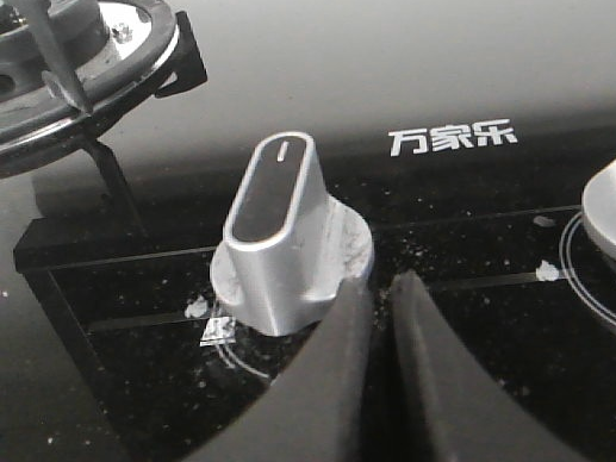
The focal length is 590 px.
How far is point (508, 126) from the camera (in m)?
0.224
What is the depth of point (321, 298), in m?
0.135
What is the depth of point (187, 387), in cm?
14.7
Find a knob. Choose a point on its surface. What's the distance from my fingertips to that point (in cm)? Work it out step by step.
Where the fingertips would meet: pixel (379, 319), depth ≈ 11.6 cm
Knob: pixel (292, 242), depth ≈ 12.8 cm
Ahead = object depth - fingertip depth = 12.8 - 11.6 = 1.2 cm
Right of the fingertips ≈ -1.9 cm
Down from the fingertips ≈ -1.3 cm
Straight-line distance = sqrt(ahead^2 + right^2 + down^2) = sqrt(1.2^2 + (-1.9)^2 + (-1.3)^2) = 2.6 cm
